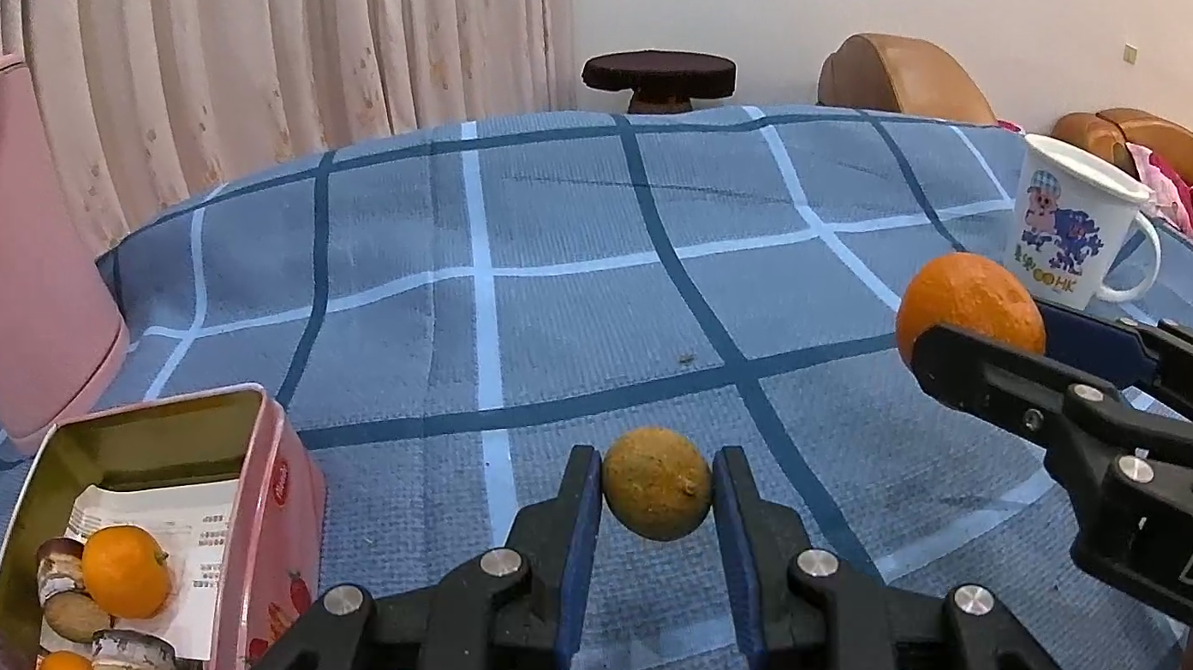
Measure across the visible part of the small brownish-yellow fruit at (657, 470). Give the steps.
Real span ~ 2.6 cm
Endpoints: (657, 427), (657, 542)
Apparent span = 542 - 427 = 115 px
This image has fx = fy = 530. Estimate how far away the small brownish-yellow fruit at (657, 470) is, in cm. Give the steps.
Distance = focal length * real span / apparent span = 530 * 2.6 / 115 = 12.0 cm
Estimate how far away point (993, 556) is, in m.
0.146
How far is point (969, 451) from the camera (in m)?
0.183
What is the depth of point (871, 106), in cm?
127.5
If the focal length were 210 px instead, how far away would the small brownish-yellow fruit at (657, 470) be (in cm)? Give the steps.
Distance = focal length * real span / apparent span = 210 * 2.6 / 115 = 4.7 cm
